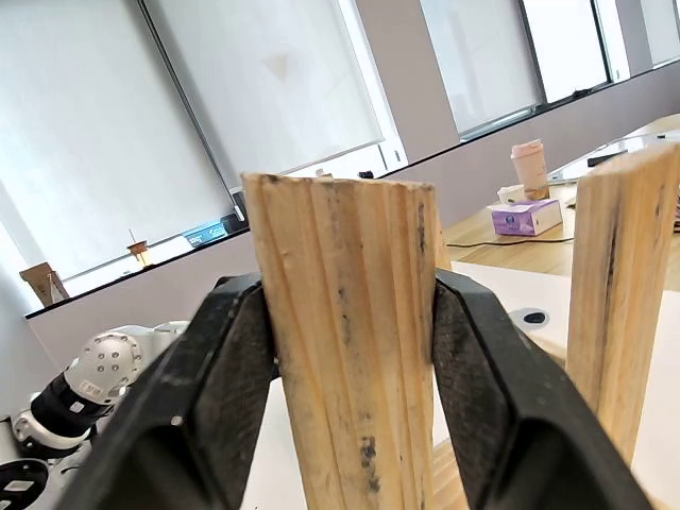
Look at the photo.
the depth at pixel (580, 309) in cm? 11.4
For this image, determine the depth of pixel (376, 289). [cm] 7.7
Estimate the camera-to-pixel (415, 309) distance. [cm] 8.2
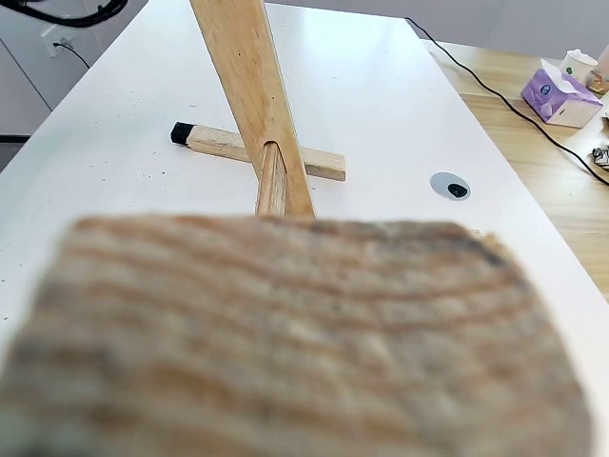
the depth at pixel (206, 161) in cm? 38.9
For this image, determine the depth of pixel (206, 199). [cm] 35.0
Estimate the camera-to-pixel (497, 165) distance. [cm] 46.6
